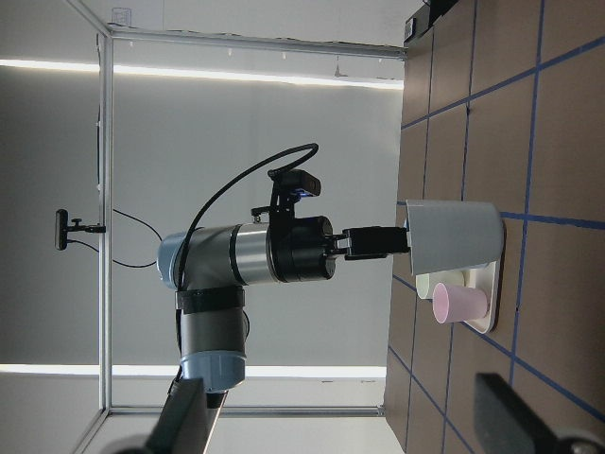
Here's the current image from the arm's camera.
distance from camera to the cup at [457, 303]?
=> 0.811 metres
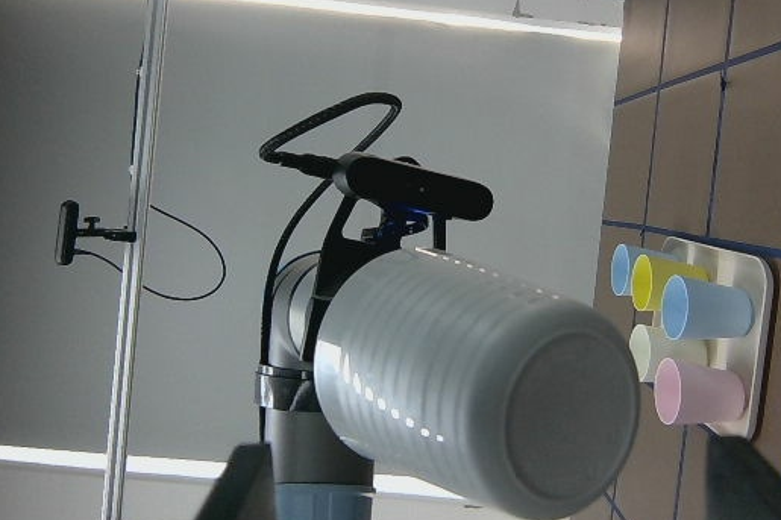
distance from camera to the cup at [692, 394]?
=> 0.795 metres
